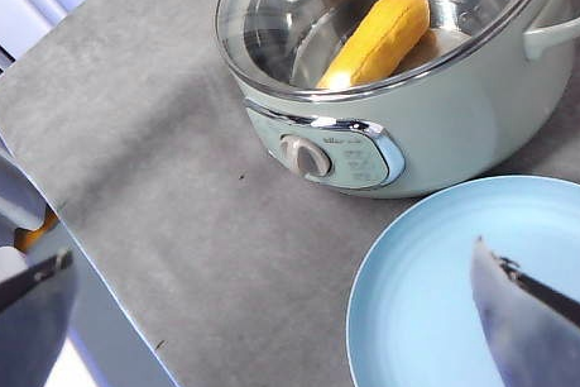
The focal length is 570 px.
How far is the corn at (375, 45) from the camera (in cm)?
44.1
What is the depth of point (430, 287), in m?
0.38
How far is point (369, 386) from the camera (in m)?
0.07
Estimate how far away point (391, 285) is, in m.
0.39
